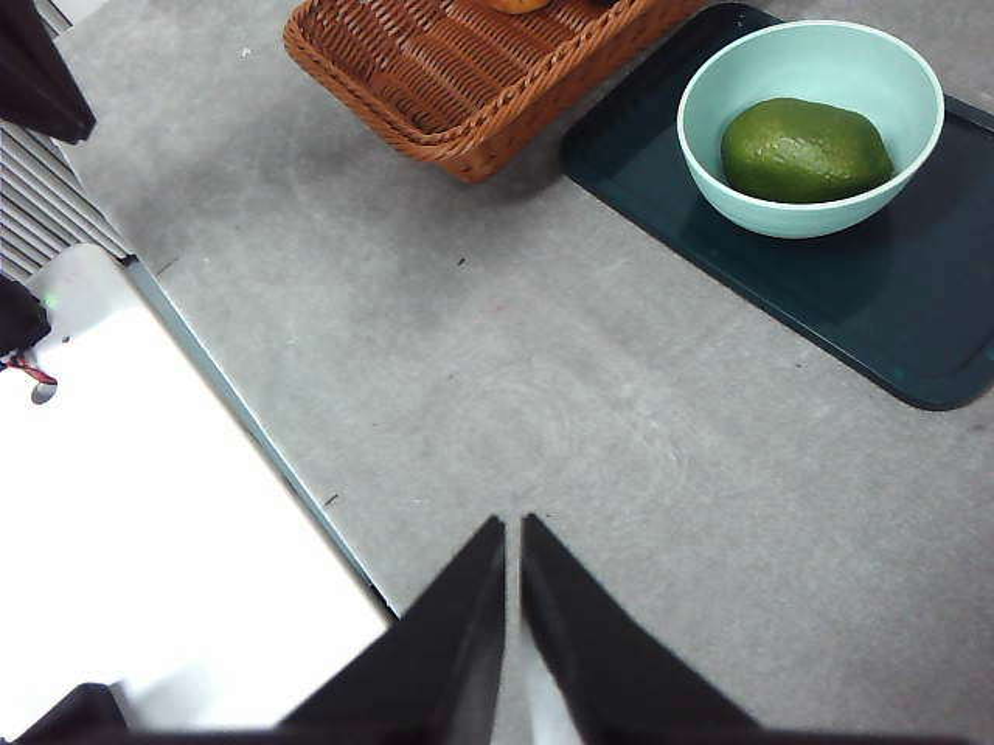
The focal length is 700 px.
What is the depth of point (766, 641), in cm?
29.8
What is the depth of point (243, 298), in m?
0.46
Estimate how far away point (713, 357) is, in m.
0.36
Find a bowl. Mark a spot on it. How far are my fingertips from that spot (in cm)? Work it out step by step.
Where the fingertips would meet: pixel (514, 538), depth ≈ 12.3 cm
Bowl: pixel (730, 81), depth ≈ 37.3 cm
Ahead = object depth - fingertip depth = 37.3 - 12.3 = 25.0 cm
Right of the fingertips ≈ 11.6 cm
Down from the fingertips ≈ -18.3 cm
Total distance = √(ahead² + right² + down²) = √(25.0² + 11.6² + (-18.3)²) = 33.1 cm
